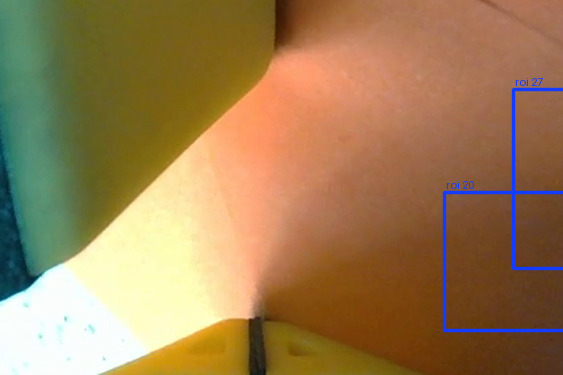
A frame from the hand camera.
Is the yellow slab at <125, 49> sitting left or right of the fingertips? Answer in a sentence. Measured against the claw, the yellow slab at <125, 49> lies left.
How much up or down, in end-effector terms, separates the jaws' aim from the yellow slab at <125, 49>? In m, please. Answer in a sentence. In the gripper's frame, the yellow slab at <125, 49> sits relative to its pointing line, up or down, at 0.060 m up.
